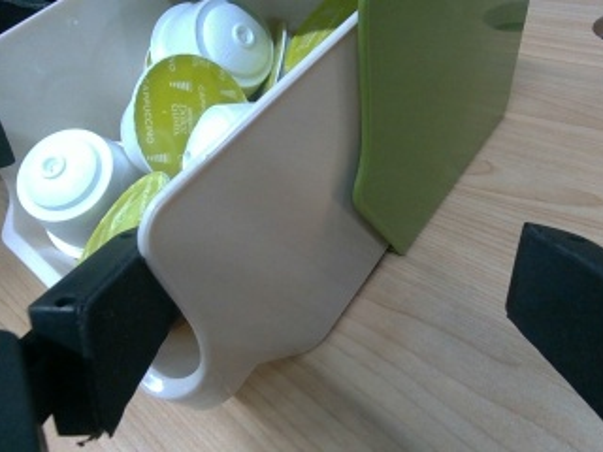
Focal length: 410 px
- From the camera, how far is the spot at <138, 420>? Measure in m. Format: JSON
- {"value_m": 0.165}
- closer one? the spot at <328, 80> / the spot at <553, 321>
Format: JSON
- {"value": "spot at <553, 321>"}
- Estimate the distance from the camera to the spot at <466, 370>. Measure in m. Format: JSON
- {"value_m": 0.153}
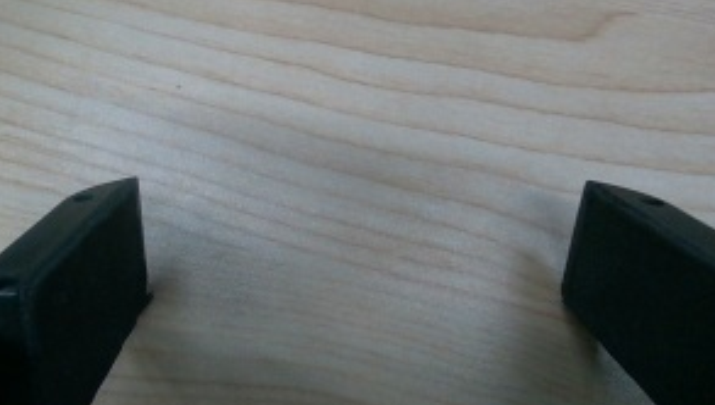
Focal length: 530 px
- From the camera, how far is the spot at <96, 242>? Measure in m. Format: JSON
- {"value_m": 0.068}
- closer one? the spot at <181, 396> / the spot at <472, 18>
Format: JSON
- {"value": "spot at <181, 396>"}
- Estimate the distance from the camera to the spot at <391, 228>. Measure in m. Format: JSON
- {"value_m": 0.108}
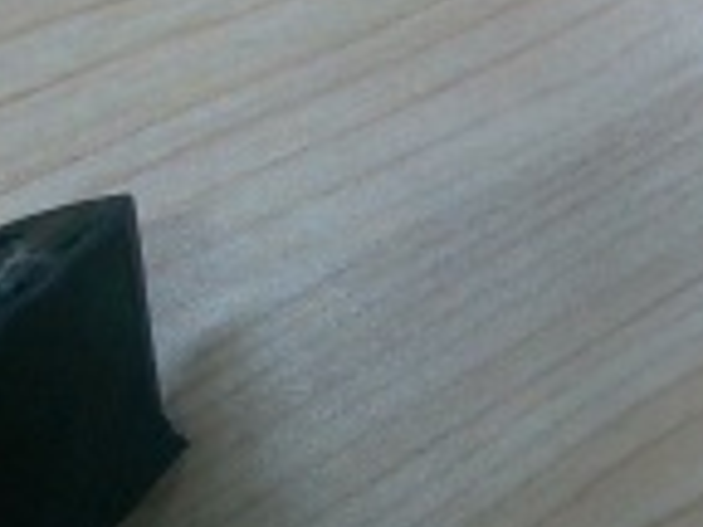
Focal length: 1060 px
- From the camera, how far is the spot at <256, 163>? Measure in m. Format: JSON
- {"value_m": 0.111}
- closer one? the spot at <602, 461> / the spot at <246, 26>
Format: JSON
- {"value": "spot at <602, 461>"}
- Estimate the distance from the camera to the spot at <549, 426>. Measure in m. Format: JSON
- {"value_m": 0.096}
